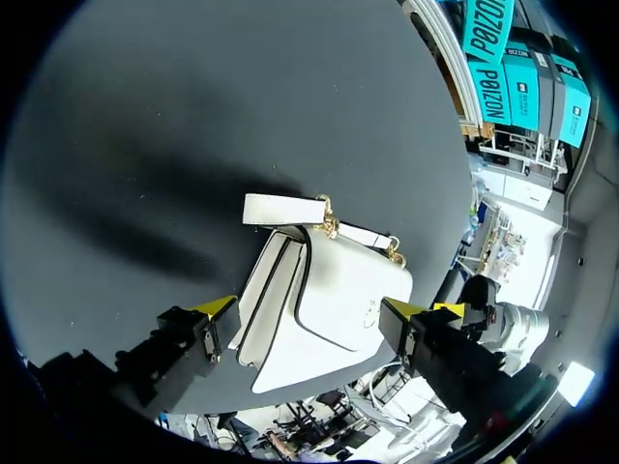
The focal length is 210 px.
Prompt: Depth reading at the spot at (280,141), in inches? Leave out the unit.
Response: 5.4

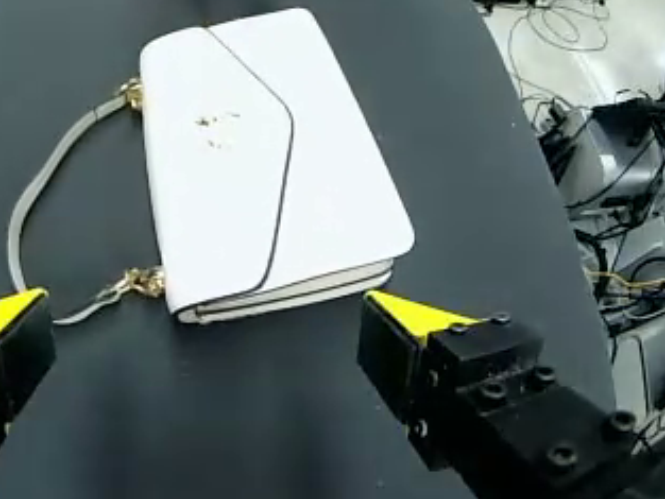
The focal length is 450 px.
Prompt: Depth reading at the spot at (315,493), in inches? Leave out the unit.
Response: 9.5

